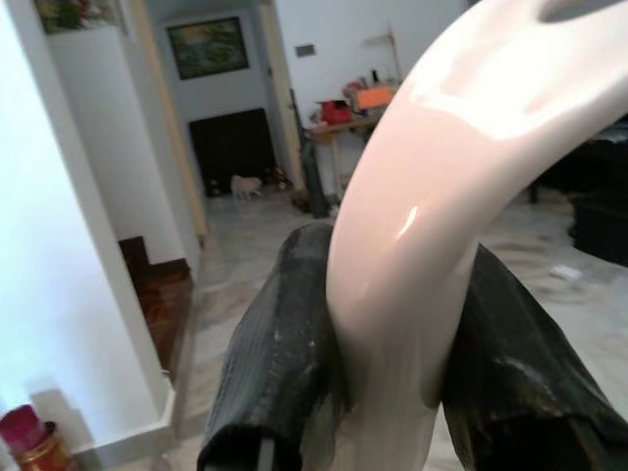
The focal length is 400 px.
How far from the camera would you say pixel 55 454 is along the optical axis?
101.1 cm

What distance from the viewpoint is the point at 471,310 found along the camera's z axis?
64 mm

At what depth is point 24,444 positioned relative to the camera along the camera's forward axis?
960mm

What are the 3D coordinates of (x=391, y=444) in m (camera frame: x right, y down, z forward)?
(0.015, 0.041, 0.076)

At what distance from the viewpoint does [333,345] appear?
0.197ft

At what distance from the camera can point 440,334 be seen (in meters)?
0.060

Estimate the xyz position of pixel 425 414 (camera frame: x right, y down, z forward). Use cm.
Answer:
(2.0, 3.4, 7.3)

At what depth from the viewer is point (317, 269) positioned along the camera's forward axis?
2.58 inches

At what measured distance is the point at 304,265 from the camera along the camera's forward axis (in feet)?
0.217

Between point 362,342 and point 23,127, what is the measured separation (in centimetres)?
110.8

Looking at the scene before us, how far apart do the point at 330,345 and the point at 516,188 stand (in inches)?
1.40

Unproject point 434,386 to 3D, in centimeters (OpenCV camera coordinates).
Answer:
(2.0, 2.7, 6.8)

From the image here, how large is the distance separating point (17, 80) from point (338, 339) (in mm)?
1111

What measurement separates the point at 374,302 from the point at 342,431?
0.034 m

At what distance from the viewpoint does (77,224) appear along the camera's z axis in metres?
0.977

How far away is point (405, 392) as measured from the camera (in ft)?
0.218

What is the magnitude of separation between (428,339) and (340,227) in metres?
0.022
